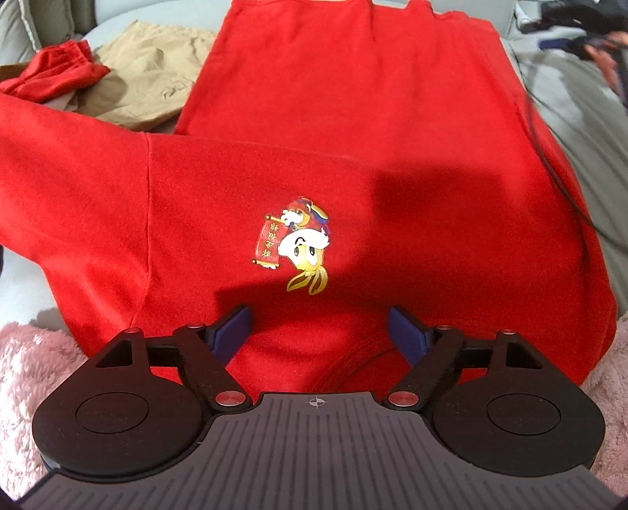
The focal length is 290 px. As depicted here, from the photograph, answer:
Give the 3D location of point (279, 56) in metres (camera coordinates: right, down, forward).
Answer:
(-0.040, -0.189, 0.238)

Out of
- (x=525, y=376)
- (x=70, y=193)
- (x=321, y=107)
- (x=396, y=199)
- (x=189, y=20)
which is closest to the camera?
(x=525, y=376)

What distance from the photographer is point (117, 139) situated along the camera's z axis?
0.138 m

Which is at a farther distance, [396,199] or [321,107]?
[321,107]

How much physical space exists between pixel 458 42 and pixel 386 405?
407mm

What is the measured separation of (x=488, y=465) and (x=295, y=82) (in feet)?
0.889

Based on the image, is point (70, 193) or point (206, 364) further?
point (70, 193)

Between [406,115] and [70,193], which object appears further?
[406,115]

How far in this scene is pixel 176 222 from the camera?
14.4 centimetres

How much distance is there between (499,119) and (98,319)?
1.224 feet

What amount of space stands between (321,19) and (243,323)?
13.37 inches

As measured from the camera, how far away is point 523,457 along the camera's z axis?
3.7cm

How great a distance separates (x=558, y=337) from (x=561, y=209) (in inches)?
4.86

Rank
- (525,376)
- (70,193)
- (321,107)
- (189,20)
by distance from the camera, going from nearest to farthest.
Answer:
(525,376)
(70,193)
(321,107)
(189,20)

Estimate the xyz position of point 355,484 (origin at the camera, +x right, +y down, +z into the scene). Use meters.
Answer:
(0.006, 0.041, 0.039)

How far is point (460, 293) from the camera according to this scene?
0.171 metres

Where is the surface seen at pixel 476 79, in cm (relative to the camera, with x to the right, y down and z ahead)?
(17.3, -19.2, 25.3)

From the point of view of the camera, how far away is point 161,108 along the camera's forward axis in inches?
7.96

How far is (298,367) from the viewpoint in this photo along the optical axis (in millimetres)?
142

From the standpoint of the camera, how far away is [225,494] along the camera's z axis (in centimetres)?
3.5

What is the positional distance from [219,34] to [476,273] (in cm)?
34.3

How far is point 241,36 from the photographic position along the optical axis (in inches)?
9.77

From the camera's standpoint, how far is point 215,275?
14.6 centimetres
